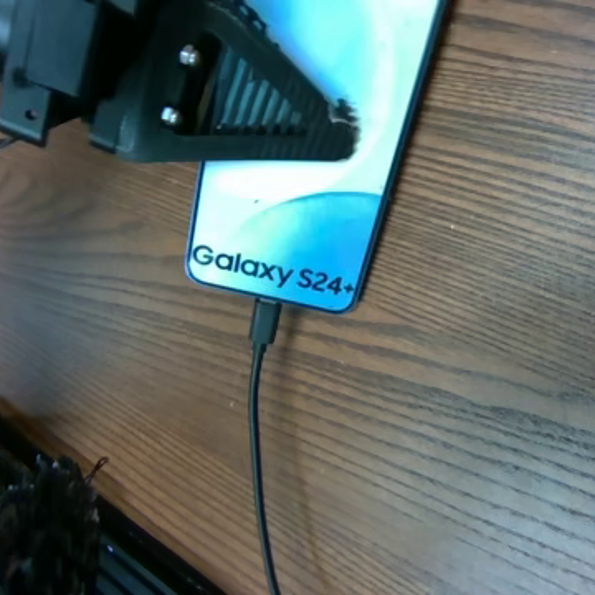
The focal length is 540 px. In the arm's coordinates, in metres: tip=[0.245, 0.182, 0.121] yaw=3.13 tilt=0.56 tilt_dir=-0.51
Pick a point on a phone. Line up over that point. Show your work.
Phone: at (290, 215)
Going straight down, the gripper lands at: (531, 334)
Error right in the image ≈ -0.097 m
Error up in the image ≈ 0.045 m
Image right, in the arm's axes = (cos(yaw), sin(yaw)) = (cos(3.13), sin(3.13)) = (-1.000, 0.012)
Image up, in the arm's axes = (-sin(yaw), cos(yaw)) = (-0.012, -1.000)
Move = error right * image right + error up * image up = -0.097 * (-1.000, 0.012) + 0.045 * (-0.012, -1.000) = (0.096, -0.046) m
Goal = tip + move = (0.245, 0.182) + (0.096, -0.046) = (0.341, 0.136) m
Length of the move = sqrt(0.096^2 + (-0.046)^2) = 0.106 m
Lined up before the move (within 0.02 m)? 0.106 >= 0.02, so no
